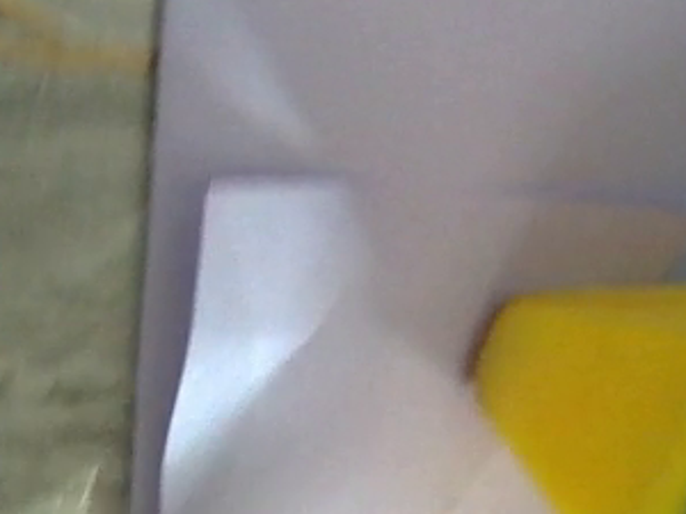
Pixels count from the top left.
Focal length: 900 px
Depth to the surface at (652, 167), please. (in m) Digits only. 0.134
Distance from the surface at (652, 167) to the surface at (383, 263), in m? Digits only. 0.050
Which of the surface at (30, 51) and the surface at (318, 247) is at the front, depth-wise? surface at (30, 51)
